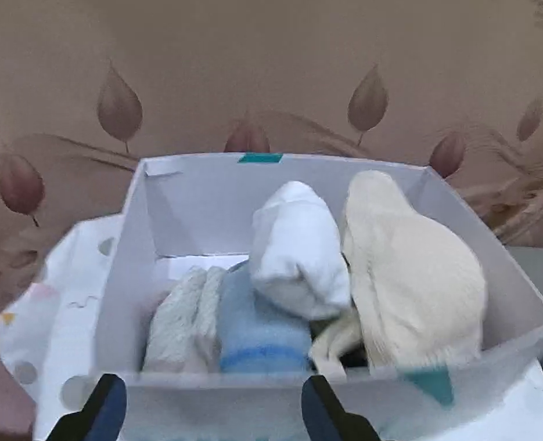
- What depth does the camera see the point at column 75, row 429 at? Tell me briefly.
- About 68 millimeters from the camera.
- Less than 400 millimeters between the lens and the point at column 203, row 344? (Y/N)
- Y
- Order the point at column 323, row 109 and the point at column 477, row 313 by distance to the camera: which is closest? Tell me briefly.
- Pretty sure it's the point at column 477, row 313.
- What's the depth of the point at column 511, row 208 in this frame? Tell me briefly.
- The point at column 511, row 208 sits about 542 millimeters away.
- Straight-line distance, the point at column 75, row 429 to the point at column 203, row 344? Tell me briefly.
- It comes to 144 millimeters.
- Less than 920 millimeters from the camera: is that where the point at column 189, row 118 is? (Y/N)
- Y
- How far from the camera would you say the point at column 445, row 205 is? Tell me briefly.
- 331 millimeters.
